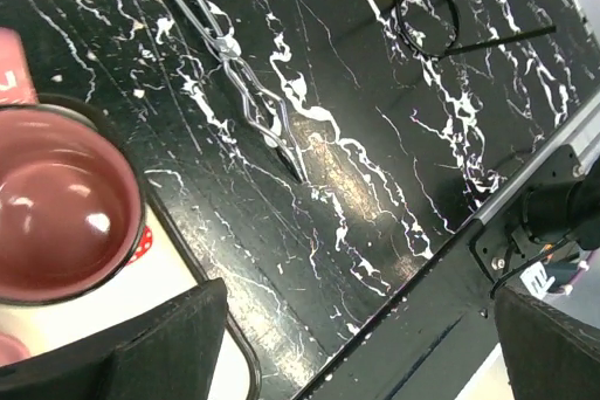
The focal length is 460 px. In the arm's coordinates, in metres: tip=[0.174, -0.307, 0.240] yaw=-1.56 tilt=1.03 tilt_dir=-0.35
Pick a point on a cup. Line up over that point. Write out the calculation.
Cup: at (67, 190)
Going straight down, the gripper lands at: (214, 275)
Error right in the image ≈ -0.097 m
Error up in the image ≈ 0.055 m
Image right, in the arm's axes = (cos(yaw), sin(yaw)) = (cos(-1.56), sin(-1.56)) = (0.011, -1.000)
Image up, in the arm's axes = (-sin(yaw), cos(yaw)) = (1.000, 0.011)
Move = error right × image right + error up × image up = -0.097 × (0.011, -1.000) + 0.055 × (1.000, 0.011) = (0.054, 0.098) m
Goal = tip + move = (0.174, -0.307) + (0.054, 0.098) = (0.228, -0.209) m
Length of the move = √(0.054² + 0.098²) = 0.112 m
Lined up to begin with (within 0.02 m)? 0.112 ≥ 0.02, so no
